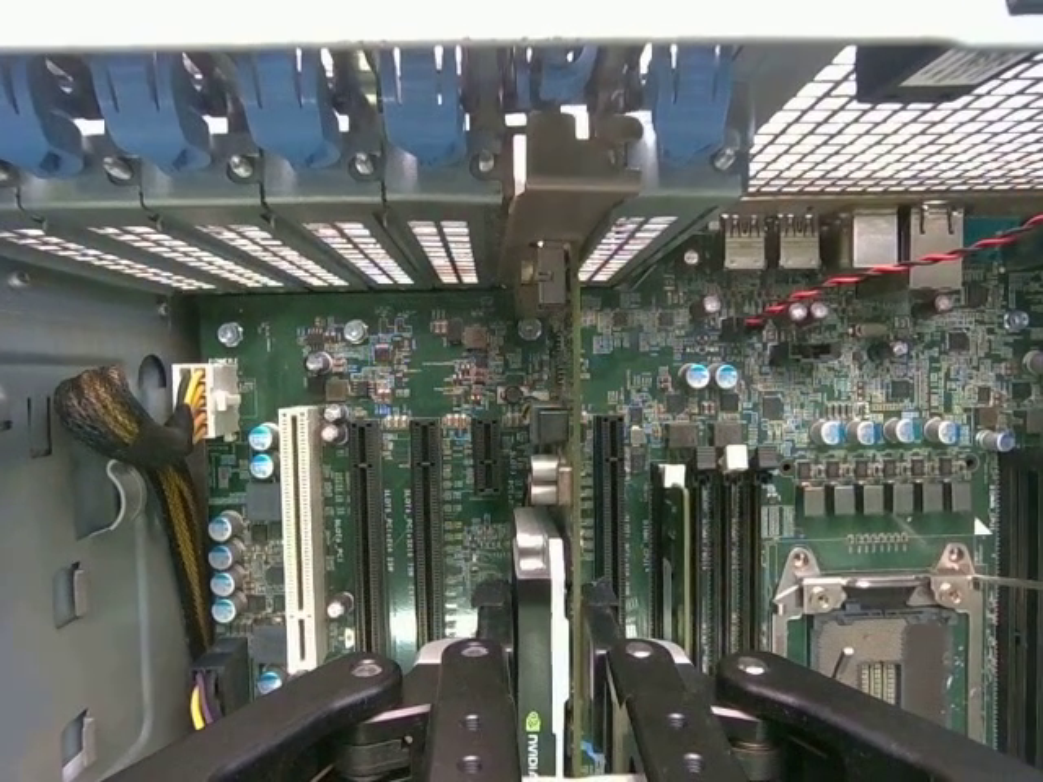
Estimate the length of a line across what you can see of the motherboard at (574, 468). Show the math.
Physical size: about 27.4 cm
Edge pixels: (209, 444), (998, 497)
Size in the image = sqrt((998 - 209)^2 + (497 - 444)^2) = 791 px
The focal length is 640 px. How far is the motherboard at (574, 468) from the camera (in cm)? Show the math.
Distance from the camera = focal length * physical size / size in the image = 640 * 27.4 / 791 = 22.2 cm
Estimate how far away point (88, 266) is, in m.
0.153
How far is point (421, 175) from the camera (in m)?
0.107
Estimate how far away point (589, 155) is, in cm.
10.8
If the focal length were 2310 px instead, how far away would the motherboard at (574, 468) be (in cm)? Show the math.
Distance from the camera = focal length * physical size / size in the image = 2310 * 27.4 / 791 = 80.0 cm
